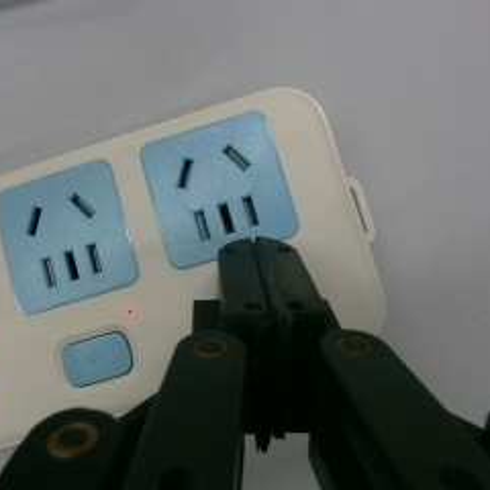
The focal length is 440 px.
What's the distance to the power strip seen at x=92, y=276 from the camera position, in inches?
Around 4.5 in.
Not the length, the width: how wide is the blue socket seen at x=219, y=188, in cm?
The blue socket seen at x=219, y=188: about 3.4 cm.
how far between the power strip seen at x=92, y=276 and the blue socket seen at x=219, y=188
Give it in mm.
~40 mm
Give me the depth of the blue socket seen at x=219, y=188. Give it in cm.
About 11.3 cm from the camera.
